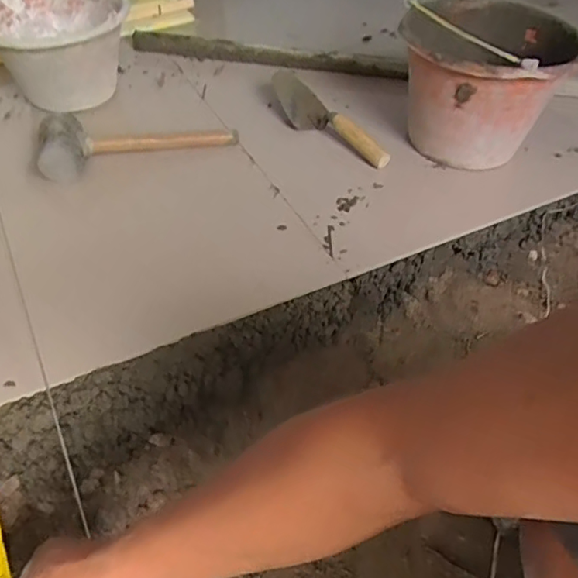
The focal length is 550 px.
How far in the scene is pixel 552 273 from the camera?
0.82m

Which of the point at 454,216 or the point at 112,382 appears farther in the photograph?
the point at 454,216

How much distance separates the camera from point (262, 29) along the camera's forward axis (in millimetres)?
1413

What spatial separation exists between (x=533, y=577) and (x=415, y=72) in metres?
0.70

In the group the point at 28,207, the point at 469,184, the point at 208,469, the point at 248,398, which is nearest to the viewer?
the point at 208,469

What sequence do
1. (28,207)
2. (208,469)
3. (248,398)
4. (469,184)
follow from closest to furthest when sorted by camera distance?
1. (208,469)
2. (248,398)
3. (28,207)
4. (469,184)

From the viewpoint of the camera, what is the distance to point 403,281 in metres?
0.78

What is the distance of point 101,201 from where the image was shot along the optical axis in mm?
850

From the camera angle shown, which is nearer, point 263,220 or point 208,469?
point 208,469

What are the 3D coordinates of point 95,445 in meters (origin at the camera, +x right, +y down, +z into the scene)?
(-0.211, 0.171, 0.601)

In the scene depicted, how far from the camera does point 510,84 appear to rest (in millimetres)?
773

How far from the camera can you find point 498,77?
75.7 cm

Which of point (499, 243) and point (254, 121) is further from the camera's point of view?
point (254, 121)

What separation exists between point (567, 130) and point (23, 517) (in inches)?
38.98

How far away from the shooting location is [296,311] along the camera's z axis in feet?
2.33

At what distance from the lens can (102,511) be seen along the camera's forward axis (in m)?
0.56

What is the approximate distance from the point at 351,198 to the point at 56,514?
0.58m

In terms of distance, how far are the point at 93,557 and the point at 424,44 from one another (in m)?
0.76

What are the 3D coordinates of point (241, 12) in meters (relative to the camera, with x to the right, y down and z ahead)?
(-0.119, -0.694, 1.379)

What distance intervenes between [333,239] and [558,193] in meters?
0.49

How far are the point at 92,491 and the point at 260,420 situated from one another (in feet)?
0.65

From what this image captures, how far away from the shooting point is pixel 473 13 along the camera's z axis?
0.86 m

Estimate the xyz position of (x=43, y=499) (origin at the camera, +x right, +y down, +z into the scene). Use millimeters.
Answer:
(-251, 215, 562)
